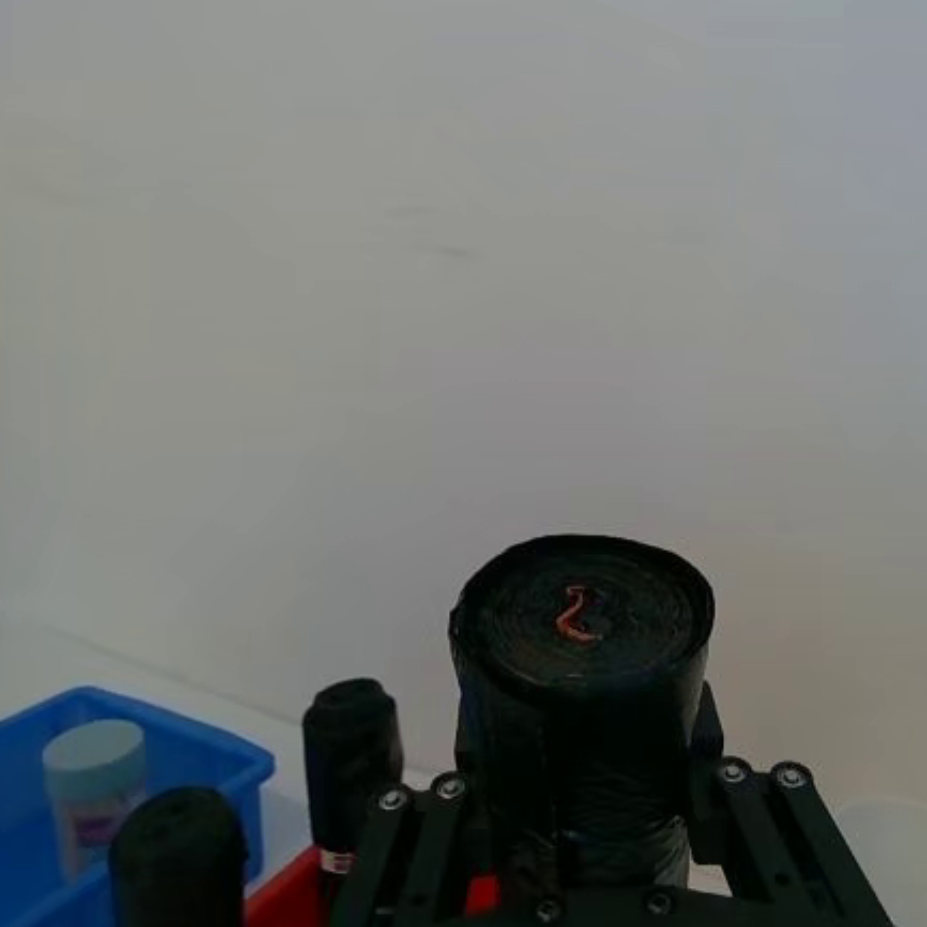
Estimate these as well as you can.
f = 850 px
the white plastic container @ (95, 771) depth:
44.1 cm
